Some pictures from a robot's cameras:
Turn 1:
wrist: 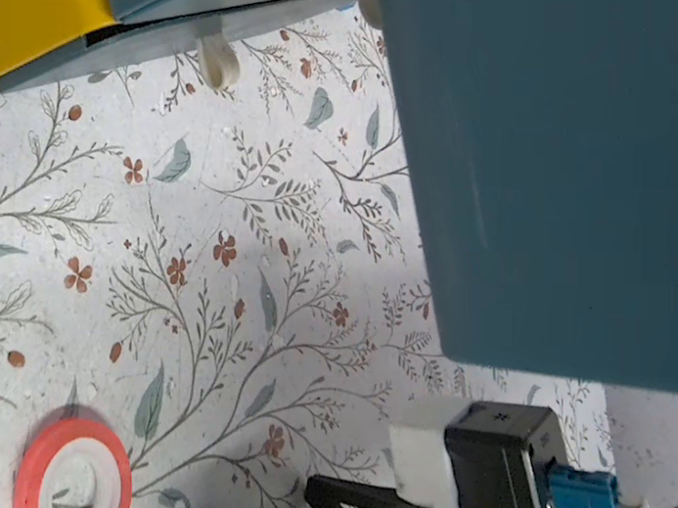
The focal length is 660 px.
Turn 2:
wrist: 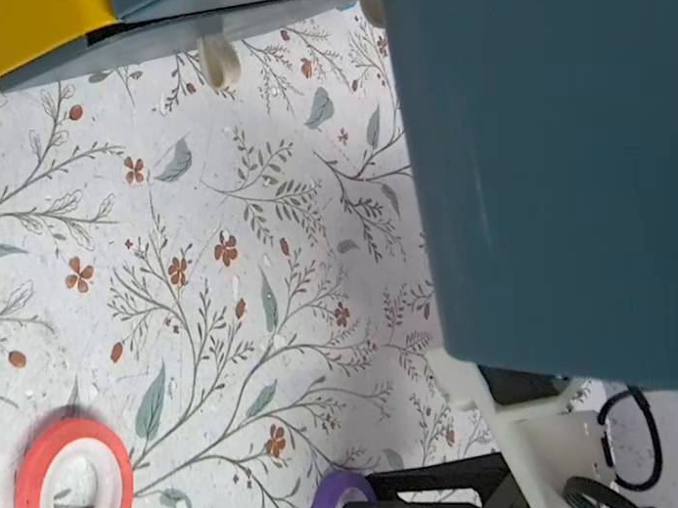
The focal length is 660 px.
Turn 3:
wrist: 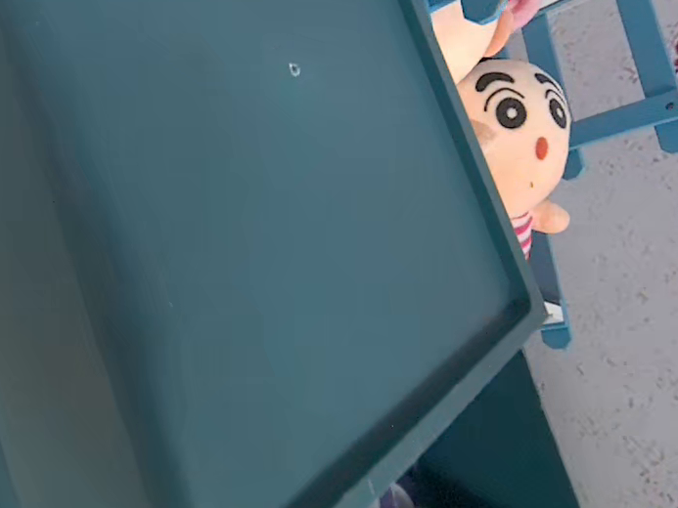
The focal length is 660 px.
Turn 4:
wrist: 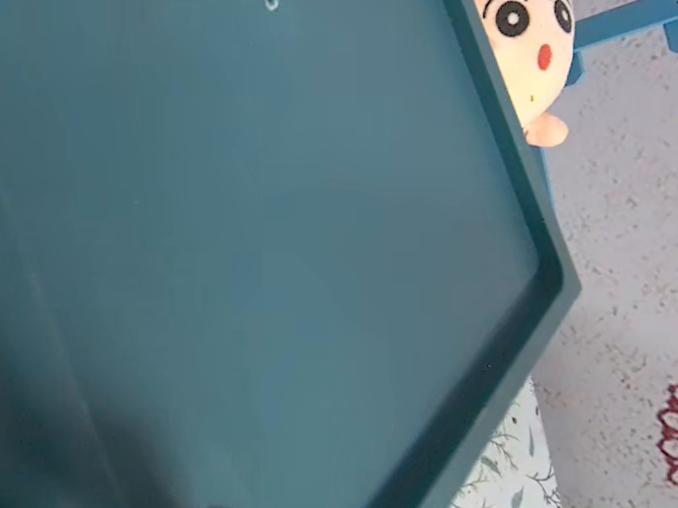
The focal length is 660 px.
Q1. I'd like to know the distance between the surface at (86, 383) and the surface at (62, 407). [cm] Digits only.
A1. 1.1

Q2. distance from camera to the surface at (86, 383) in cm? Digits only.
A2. 9.4

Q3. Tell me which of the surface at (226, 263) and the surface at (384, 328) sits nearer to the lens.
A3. surface at (226, 263)

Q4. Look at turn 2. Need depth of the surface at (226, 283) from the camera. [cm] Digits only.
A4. 32.2

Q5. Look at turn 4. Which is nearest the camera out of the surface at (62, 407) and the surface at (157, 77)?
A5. surface at (62, 407)

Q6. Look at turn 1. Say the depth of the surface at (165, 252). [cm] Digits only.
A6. 29.0

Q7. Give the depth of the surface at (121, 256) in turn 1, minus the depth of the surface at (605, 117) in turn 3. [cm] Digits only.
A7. -38.4

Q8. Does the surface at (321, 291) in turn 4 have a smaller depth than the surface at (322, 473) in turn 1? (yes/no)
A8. yes

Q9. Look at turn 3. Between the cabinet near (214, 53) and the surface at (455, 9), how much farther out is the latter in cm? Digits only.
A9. 28.2

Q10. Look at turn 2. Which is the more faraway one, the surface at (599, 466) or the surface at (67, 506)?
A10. surface at (599, 466)

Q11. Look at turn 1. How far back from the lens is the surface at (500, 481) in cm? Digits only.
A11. 26.3

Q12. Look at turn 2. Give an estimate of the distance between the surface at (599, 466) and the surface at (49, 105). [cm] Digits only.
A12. 27.1

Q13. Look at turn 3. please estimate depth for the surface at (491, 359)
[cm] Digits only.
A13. 24.0

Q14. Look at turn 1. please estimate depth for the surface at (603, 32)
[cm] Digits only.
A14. 12.9

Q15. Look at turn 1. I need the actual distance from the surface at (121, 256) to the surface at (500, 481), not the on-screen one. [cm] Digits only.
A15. 15.3

